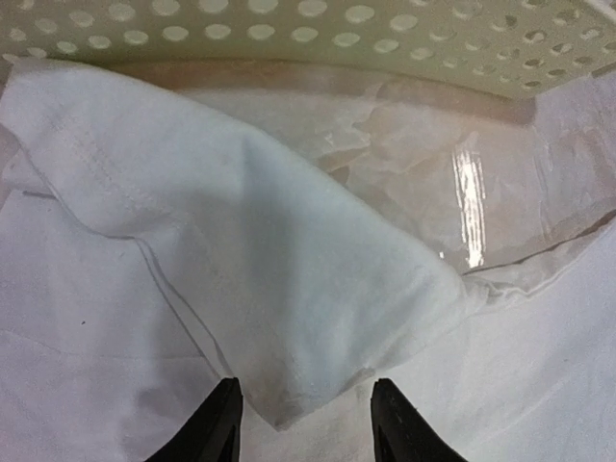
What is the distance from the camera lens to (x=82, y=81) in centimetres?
8.7

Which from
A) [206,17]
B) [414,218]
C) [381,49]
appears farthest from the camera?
[414,218]

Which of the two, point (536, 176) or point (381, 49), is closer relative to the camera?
point (381, 49)

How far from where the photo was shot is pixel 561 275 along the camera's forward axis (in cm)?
13.9

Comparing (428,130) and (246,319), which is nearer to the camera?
(246,319)

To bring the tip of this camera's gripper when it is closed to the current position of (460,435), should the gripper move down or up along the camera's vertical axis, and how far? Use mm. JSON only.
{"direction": "down", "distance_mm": 50}

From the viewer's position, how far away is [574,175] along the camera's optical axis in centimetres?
14.5

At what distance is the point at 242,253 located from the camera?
0.104m

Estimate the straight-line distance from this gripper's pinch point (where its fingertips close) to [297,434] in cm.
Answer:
3.9

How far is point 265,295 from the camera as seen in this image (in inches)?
4.13

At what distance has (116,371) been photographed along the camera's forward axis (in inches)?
4.14

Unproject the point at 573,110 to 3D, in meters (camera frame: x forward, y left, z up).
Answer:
(0.149, -0.168, 0.073)

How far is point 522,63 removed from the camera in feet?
0.321

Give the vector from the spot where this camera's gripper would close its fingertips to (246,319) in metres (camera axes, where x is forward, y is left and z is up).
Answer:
(0.015, 0.020, 0.021)

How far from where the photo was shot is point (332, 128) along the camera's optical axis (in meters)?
0.123

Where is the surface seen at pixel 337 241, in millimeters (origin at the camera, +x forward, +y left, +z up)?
(97, -9, -4)

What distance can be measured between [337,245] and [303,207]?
0.050 feet

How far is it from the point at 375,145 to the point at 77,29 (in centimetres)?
11.9

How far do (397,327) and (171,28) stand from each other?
122mm

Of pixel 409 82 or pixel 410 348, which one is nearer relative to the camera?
pixel 410 348

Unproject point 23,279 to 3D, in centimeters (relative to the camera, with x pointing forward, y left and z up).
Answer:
(10.0, 11.8, -2.2)

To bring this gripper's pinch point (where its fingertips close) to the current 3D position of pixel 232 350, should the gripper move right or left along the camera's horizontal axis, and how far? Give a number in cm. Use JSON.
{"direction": "left", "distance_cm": 2.6}

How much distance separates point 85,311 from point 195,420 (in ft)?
0.235

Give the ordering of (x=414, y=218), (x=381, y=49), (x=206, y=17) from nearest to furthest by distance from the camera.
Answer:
(x=206, y=17)
(x=381, y=49)
(x=414, y=218)

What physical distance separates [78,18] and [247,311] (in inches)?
4.48

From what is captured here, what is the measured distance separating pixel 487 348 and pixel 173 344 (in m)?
0.136

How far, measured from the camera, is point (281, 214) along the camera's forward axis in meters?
0.098
